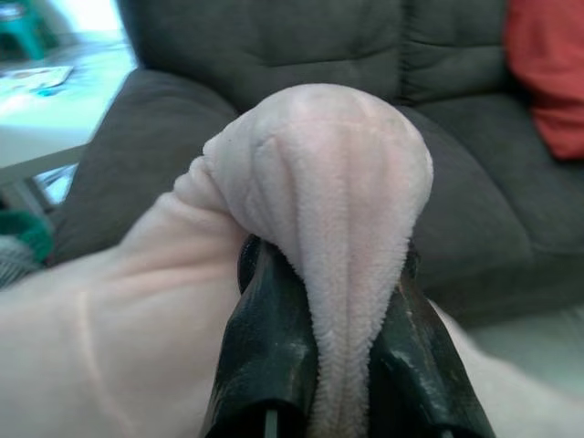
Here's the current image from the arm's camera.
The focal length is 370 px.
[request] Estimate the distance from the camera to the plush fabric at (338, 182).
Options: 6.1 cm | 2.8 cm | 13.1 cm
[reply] 6.1 cm
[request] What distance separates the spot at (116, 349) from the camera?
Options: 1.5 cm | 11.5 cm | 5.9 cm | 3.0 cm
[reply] 11.5 cm
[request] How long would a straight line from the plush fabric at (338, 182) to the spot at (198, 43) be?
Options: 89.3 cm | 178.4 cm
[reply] 89.3 cm
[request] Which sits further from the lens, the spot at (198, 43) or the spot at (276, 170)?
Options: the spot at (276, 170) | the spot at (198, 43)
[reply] the spot at (198, 43)
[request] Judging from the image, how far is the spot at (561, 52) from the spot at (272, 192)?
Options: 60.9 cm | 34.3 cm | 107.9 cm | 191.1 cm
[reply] 107.9 cm
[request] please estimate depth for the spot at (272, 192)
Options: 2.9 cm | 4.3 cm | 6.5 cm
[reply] 6.5 cm
